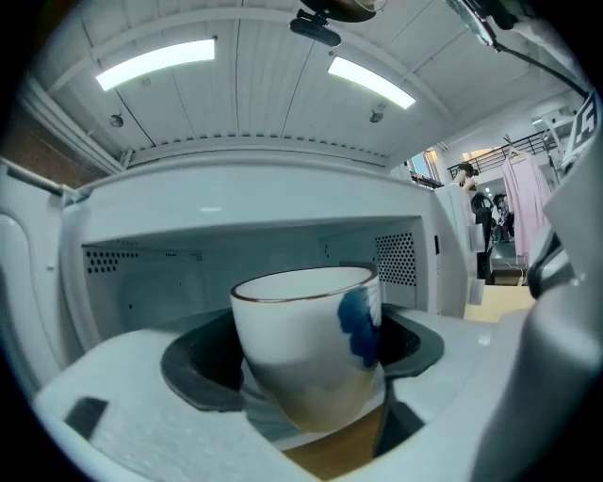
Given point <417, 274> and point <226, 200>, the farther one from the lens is point <417, 274>.
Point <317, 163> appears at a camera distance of 8.0 cm.
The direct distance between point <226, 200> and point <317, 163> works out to 5.6 cm.
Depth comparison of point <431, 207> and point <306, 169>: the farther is point <431, 207>.
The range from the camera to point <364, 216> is 9.2 cm.
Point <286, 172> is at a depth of 7.3 cm.
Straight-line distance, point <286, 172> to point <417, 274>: 16.8 cm.
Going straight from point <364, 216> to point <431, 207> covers 13.1 cm.
